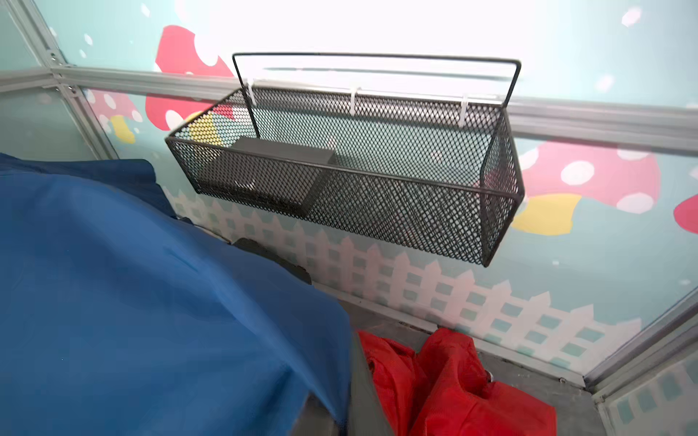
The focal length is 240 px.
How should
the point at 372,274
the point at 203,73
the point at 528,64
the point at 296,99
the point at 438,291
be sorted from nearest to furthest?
the point at 528,64, the point at 296,99, the point at 203,73, the point at 438,291, the point at 372,274

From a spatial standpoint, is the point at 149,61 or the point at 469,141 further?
the point at 149,61

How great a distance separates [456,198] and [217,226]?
2.174 ft

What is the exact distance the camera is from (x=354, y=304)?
58.4 cm

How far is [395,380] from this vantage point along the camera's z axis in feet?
0.868

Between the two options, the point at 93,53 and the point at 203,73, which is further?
the point at 93,53

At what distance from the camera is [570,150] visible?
0.987ft

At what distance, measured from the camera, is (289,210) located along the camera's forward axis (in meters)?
0.291

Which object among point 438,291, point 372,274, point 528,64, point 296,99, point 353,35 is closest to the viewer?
point 528,64

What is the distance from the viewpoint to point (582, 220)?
1.101 feet

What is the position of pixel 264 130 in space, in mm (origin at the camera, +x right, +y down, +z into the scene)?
(-135, -128, 418)

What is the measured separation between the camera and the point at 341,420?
0.062 metres

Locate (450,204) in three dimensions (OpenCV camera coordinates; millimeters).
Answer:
(89, -5, 201)

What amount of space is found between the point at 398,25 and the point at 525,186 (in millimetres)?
264

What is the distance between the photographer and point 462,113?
0.284 meters

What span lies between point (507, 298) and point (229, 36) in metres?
0.639

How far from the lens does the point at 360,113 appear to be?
0.338m

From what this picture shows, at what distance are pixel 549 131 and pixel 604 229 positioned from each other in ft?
0.579

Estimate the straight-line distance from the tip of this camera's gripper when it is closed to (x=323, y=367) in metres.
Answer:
0.024

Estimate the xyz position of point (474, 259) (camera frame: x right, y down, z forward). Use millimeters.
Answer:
(124, 42, 230)

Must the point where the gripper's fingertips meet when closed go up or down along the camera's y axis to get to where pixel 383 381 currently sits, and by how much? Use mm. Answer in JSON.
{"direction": "down", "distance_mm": 118}

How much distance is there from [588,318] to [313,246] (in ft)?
1.701

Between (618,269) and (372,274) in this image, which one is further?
(372,274)

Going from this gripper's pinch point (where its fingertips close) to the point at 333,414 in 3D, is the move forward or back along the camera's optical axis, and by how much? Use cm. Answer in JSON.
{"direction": "back", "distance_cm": 3.6}

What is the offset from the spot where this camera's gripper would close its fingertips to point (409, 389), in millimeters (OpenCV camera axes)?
(78, 147, 195)

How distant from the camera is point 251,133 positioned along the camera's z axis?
41.8 centimetres

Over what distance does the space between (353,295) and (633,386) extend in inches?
20.08
